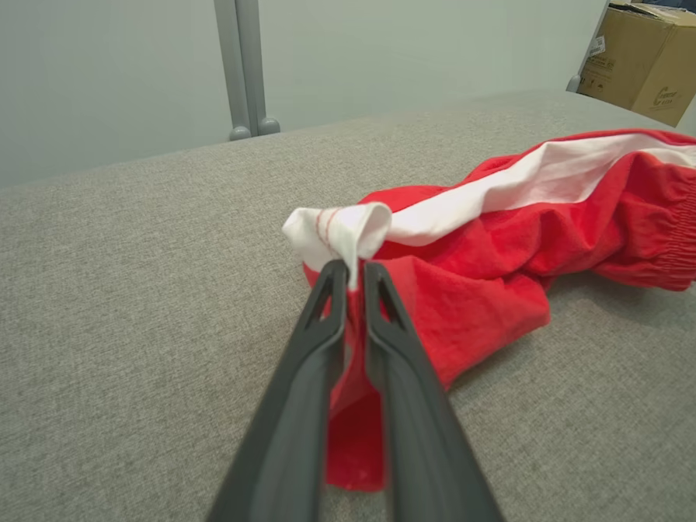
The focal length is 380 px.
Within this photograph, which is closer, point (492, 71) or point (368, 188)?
point (368, 188)

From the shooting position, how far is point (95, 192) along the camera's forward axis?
0.26m

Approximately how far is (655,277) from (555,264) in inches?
2.10

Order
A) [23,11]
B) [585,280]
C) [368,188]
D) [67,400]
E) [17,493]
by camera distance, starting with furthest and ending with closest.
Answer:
1. [23,11]
2. [368,188]
3. [585,280]
4. [67,400]
5. [17,493]

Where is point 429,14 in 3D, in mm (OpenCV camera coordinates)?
(151, -453, 687)

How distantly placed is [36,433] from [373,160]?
0.27 metres

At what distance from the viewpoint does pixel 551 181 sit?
195 mm

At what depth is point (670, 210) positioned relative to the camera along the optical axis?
181mm

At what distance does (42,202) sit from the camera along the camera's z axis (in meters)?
0.25

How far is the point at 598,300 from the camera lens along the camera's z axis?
0.22 metres

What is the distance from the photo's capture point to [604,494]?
0.15m

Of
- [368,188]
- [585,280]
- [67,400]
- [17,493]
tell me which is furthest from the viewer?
[368,188]

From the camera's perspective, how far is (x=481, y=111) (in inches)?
16.95

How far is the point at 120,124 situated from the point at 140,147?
1.85 inches

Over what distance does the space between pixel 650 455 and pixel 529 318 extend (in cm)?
7.6

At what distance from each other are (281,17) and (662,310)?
609 mm

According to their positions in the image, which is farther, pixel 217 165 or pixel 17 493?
pixel 217 165

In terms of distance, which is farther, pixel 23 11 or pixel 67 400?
pixel 23 11

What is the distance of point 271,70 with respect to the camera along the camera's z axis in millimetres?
621

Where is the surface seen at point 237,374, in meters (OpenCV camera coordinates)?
(-0.047, 0.049, 0.164)

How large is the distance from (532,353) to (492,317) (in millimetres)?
51

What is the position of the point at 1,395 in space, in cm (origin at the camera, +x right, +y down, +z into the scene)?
(-14.0, 5.5, 14.8)

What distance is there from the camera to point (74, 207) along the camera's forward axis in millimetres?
244
